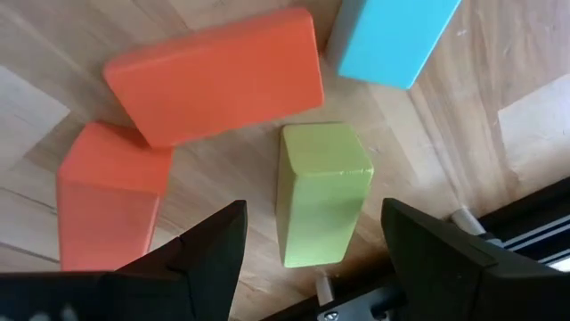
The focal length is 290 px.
**Question:** Does the light blue block at pixel (386, 30) lie left or right of the jaws?
**Answer:** Right

**Question:** Alignment to the lime green block at pixel (325, 165), two components please: lateral and vertical. Roughly is fine.
**Answer:** Right: 0 centimeters / up: 2 centimeters

**Question:** Relative to the claw's center line in the wrist camera, how far up or down is the light blue block at pixel (386, 30)? Roughly is fine.
**Answer:** Up: 6 centimeters

